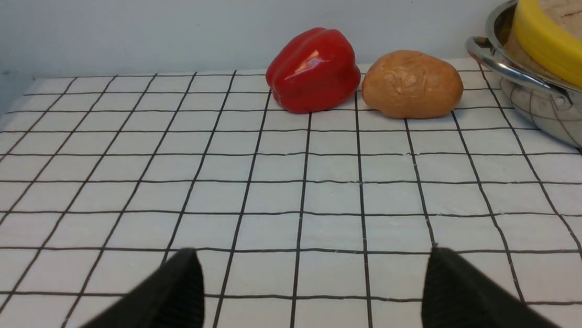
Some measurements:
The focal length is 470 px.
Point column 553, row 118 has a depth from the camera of 0.37 m.
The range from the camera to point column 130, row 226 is 0.36 m.
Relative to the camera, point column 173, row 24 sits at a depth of 0.52 m.
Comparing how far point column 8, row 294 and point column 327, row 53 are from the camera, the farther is point column 327, row 53.
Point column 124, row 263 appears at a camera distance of 0.33 m.
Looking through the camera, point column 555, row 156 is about 0.39 m away.
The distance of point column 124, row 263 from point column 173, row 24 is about 0.29 m.
